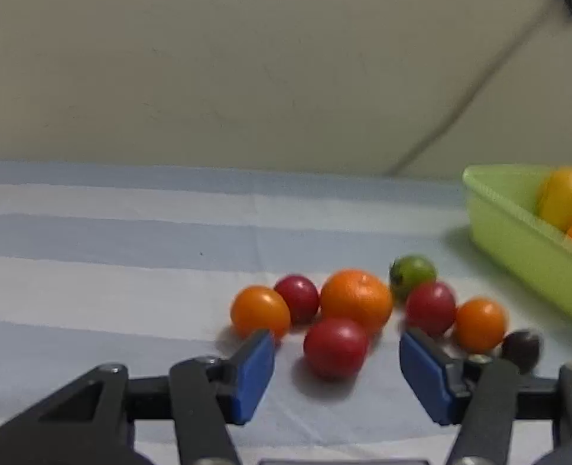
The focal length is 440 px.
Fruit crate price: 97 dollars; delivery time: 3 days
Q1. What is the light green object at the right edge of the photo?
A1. It is a container, like a bowl or basket, with something yellow inside.

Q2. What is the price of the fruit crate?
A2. The fruit crate costs 97 dollars.

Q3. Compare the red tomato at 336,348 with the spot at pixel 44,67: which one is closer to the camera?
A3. The red tomato at 336,348.

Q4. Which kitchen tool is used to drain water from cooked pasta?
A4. A colander

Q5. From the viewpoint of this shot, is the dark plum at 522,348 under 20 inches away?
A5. Yes.

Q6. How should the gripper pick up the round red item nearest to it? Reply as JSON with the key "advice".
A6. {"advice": "Close the fingers slowly around its sides and squeeze gently, since it may bruise and could roll away."}

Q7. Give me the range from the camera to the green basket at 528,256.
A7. About 11 inches.

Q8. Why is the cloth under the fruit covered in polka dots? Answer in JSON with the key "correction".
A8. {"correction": "The cloth does not have polka dots; it has wide stripes in pale blue-grey and white."}

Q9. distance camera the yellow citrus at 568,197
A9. About 13 inches.

